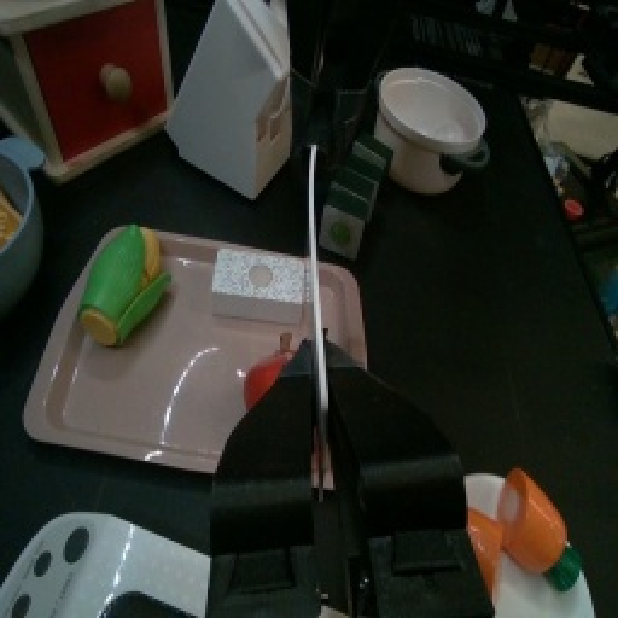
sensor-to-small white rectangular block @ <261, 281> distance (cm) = 29.5
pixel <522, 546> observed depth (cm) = 22.9
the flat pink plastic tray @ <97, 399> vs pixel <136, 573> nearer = pixel <136, 573>
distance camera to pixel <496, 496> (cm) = 25.7
